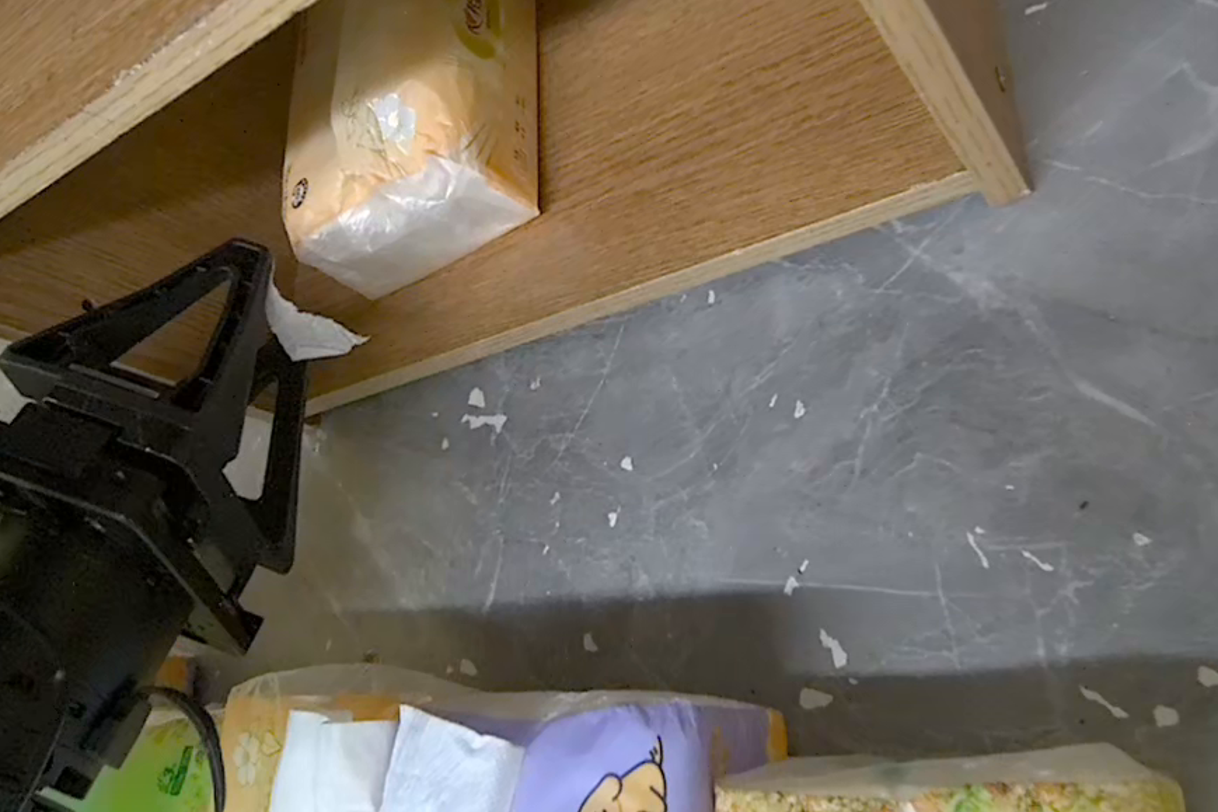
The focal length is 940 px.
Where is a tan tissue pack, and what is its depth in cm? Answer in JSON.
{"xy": [411, 131], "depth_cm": 32.2}
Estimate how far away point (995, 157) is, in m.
0.246
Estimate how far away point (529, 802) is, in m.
0.220
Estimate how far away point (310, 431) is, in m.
0.417
